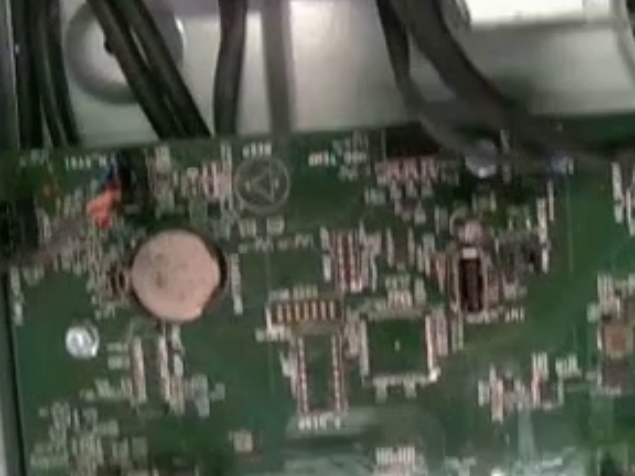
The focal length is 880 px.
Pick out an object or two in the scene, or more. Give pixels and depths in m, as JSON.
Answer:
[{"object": "green circuit board", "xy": [409, 327], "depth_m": 0.202}]

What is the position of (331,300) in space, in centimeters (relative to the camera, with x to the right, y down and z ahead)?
(0.4, 1.4, 20.2)

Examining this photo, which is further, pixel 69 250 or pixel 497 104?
pixel 69 250

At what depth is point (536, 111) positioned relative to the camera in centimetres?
20.9

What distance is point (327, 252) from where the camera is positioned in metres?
0.202

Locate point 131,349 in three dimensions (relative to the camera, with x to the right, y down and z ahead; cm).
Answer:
(-4.3, 2.6, 20.6)

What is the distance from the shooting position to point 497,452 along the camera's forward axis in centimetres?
20.3

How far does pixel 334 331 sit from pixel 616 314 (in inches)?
2.58

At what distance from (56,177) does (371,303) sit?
77 millimetres

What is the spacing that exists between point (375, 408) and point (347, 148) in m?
0.061

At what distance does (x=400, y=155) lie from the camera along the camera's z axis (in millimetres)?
199

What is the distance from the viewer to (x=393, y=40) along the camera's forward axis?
5.61 inches

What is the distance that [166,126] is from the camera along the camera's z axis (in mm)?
210

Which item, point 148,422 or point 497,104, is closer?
point 497,104

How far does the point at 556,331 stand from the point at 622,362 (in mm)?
17

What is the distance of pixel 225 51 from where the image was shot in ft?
0.695

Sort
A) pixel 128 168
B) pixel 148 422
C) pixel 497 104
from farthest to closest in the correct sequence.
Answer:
pixel 148 422
pixel 128 168
pixel 497 104

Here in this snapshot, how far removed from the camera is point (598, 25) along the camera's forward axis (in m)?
0.120
